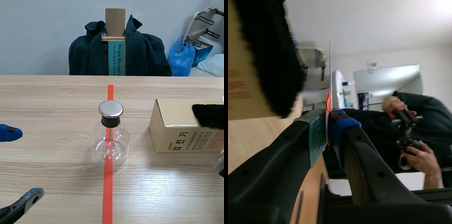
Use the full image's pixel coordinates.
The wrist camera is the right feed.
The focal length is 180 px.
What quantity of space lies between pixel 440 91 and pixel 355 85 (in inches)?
47.74

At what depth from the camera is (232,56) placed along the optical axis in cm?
12.2

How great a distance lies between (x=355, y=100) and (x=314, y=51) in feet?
2.99

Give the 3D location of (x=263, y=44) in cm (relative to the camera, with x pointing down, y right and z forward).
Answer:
(-4.5, -5.0, 12.1)

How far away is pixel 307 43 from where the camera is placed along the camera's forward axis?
2.10 m

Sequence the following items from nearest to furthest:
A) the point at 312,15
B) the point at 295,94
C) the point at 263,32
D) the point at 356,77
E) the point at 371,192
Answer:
the point at 371,192
the point at 263,32
the point at 295,94
the point at 312,15
the point at 356,77

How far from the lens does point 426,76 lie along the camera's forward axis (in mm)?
2426

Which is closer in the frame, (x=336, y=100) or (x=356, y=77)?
(x=336, y=100)

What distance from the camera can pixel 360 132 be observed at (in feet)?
0.32

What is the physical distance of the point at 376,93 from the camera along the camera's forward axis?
3.08m

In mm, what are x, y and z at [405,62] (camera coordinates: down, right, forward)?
(-683, 894, 2467)

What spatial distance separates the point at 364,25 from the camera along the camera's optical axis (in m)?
1.79

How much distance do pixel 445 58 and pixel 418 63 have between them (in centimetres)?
35.9

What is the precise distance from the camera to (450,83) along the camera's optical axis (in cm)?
237.3

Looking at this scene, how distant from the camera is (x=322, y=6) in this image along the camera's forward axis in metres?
1.48

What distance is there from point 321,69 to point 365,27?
99.0 cm

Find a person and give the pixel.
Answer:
[417, 135]
